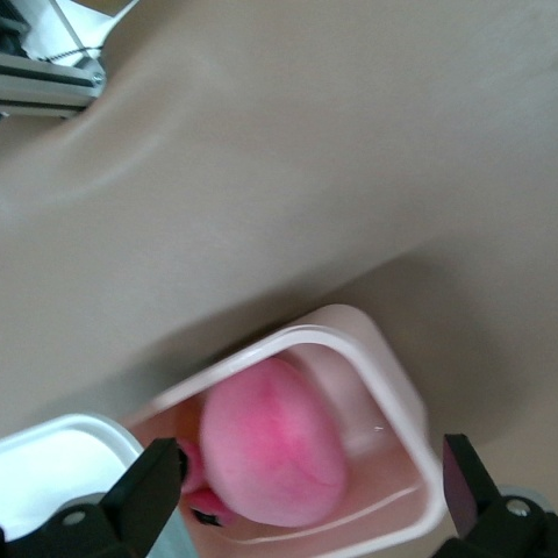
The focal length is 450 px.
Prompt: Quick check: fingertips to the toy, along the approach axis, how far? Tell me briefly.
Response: Looks like 25.8 centimeters.

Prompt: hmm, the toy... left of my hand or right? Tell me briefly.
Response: My answer: left.

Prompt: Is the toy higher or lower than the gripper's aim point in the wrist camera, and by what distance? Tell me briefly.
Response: 15.0 centimeters down.

